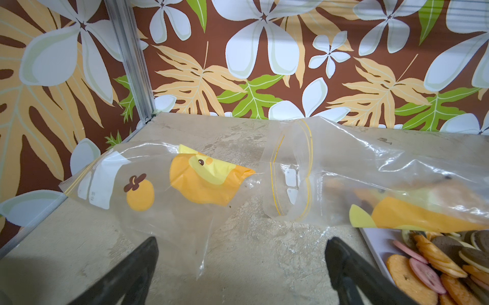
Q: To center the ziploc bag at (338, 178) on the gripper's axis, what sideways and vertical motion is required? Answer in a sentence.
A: Aligning the claw with the ziploc bag at (338, 178) in the tool frame takes 10.6 centimeters to the right and 2.3 centimeters down.
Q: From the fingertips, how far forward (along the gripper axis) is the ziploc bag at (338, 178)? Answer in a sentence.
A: In the gripper's forward direction, the gap from the tips to the ziploc bag at (338, 178) measures 9.4 centimeters.
